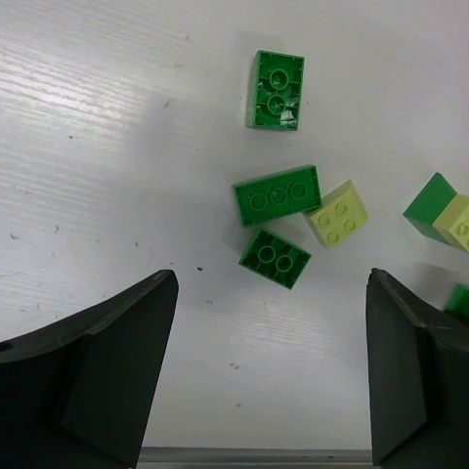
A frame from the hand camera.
Q: From the camera's viewpoint, on which side of the pale yellow-green studded plastic brick at pixel (342, 214) is the dark green lego at pixel (270, 256) located: right or left?
a) left
b) right
A: a
Q: A hand sweeping in sideways from the left side of the frame would come level with which one first, the pale yellow-green studded plastic brick at pixel (342, 214) or the dark green lego at pixel (270, 256)?
a) the dark green lego
b) the pale yellow-green studded plastic brick
A: a
